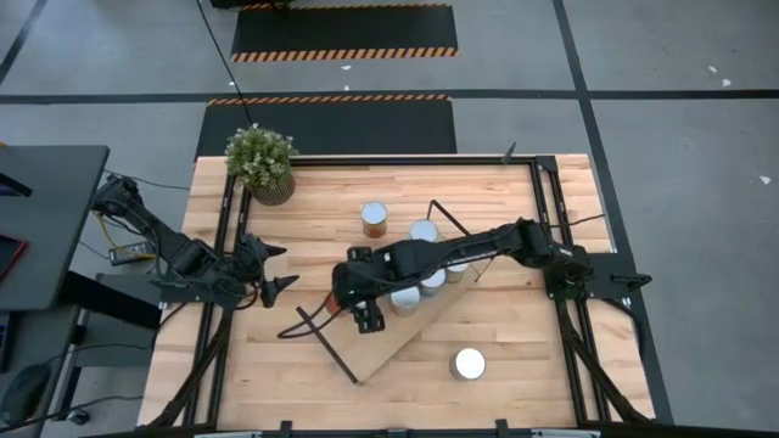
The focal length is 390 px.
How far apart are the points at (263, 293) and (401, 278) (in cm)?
33.3
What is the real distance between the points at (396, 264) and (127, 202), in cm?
56.2
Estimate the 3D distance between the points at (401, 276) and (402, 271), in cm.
1.4
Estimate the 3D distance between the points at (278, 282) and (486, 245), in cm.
45.3
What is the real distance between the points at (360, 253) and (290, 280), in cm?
18.7
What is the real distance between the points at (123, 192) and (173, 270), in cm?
19.5
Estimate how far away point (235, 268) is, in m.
0.825
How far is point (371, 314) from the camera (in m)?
0.786
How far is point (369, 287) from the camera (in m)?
0.691
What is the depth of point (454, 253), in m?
0.671
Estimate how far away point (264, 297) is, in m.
0.826
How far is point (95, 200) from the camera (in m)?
0.817
